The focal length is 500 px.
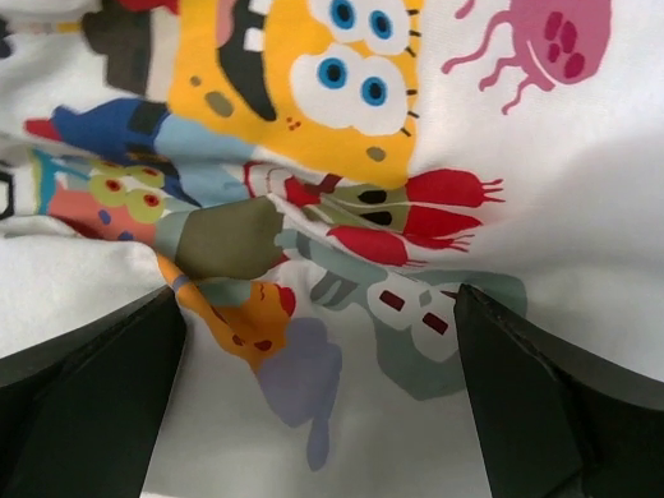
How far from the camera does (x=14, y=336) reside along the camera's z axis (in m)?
0.137

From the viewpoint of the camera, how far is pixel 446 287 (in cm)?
14.2

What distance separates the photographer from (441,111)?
0.120m

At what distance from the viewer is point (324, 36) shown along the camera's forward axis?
0.368 feet

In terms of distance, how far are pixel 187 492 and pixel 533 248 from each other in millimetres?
121

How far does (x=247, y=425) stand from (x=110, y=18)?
0.111 meters

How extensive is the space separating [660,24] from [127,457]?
159mm

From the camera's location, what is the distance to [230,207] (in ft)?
0.436

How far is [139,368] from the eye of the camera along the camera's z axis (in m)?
0.117

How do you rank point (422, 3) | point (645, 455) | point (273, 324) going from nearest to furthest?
point (645, 455)
point (422, 3)
point (273, 324)

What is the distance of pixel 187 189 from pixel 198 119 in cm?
2.3

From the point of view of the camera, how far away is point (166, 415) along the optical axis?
145 mm

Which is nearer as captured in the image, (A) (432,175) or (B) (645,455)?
(B) (645,455)

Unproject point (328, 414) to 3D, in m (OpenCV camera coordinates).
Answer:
(-0.001, 0.049, 0.148)

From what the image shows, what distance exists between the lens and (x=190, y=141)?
0.386 ft

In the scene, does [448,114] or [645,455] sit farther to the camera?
[448,114]

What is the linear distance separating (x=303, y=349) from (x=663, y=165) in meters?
0.107

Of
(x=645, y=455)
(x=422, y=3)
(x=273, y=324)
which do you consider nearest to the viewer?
(x=645, y=455)

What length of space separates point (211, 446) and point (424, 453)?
0.063 metres

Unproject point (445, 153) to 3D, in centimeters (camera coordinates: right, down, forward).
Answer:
(2.8, -2.4, 12.3)

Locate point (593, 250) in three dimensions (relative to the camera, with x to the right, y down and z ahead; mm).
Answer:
(71, 1, 134)

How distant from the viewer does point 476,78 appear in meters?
0.120

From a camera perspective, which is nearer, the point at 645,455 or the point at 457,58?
the point at 645,455
